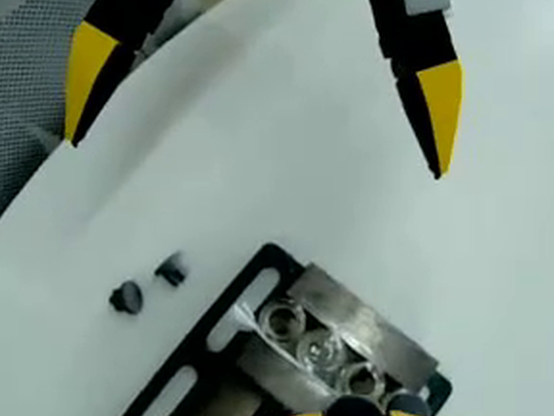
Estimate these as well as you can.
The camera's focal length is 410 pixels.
Prompt: Which would the camera see as farther away: point [274, 83] or point [377, 287]?
Response: point [274, 83]

Prompt: whats closer to the camera point [83, 255] or point [16, 193]
Response: point [83, 255]

Prompt: Check whether the distance from the camera to point [543, 60] exceeds 13 centimeters. True or false?
Response: true

Prompt: What is the depth value of point [337, 83]?
Response: around 27.4 centimeters

Prompt: What's the distance to point [351, 68] from the camera position?
Response: around 27.9 centimeters

Prompt: dist point [377, 287] to point [274, 83]?
Response: around 15.2 centimeters

